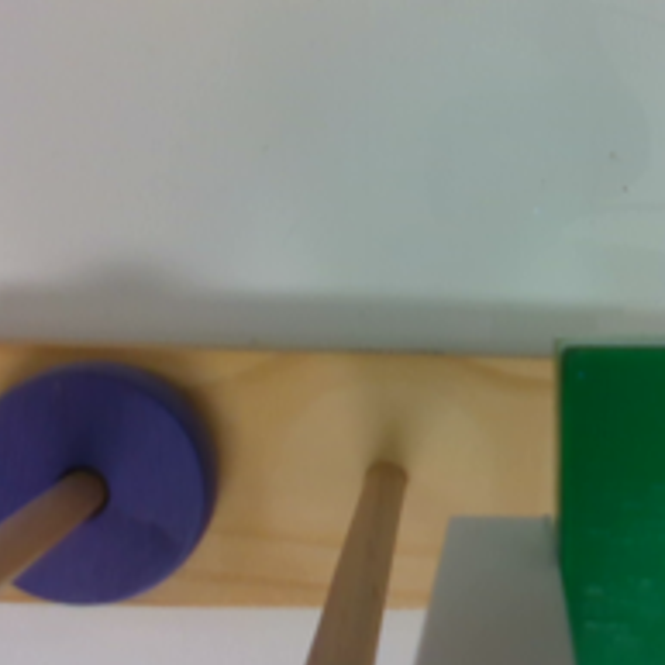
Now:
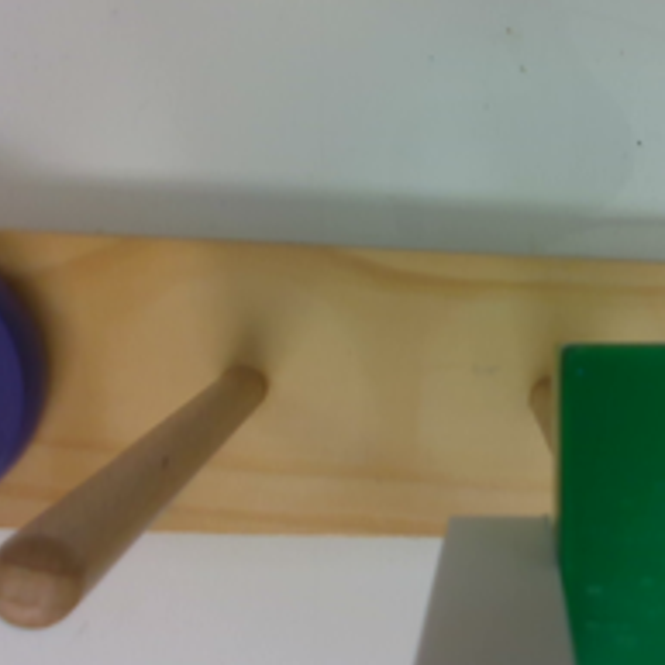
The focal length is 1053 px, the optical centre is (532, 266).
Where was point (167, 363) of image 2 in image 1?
[320, 461]
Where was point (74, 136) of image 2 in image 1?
[230, 257]
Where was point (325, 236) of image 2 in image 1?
[450, 340]
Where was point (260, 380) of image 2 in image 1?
[400, 475]
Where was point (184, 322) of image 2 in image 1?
[334, 425]
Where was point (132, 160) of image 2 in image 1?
[281, 277]
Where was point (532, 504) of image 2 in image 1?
hidden
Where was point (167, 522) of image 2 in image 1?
[321, 599]
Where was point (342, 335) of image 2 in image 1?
[472, 434]
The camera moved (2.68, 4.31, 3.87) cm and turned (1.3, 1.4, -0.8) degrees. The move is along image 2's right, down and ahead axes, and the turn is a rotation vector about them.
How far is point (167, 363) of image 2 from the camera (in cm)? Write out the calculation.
Same point in image 1: (320, 461)
Lens distortion: small
Corrected for the turn = (320, 461) rotated by (-1.3, -1.4, 0.8) degrees = (289, 484)
Shift in x = 289 - 167 = 122 px
Pixels from centre = 289 - 532 = -243 px
Depth = (focal length * move right - pixels from centre * move ahead) / shift = (1053 * 2.68 - (-243) * 3.87) / 122 = (2822.04 - (-940.41)) / 122 = 3762.45 / 122 = 30.8 cm
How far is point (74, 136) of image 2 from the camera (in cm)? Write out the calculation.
Same point in image 1: (230, 257)
Lens distortion: small
Corrected for the turn = (230, 257) rotated by (-1.3, -1.4, 0.8) degrees = (202, 276)
Shift in y = 276 - 136 = 140 px
Pixels from centre = 276 - 266 = 10 px
Depth = (focal length * move down - pixels from centre * move ahead) / shift = (1053 * 4.31 - 10 * 3.87) / 140 = (4538.43 - 38.7) / 140 = 4499.73 / 140 = 32.1 cm
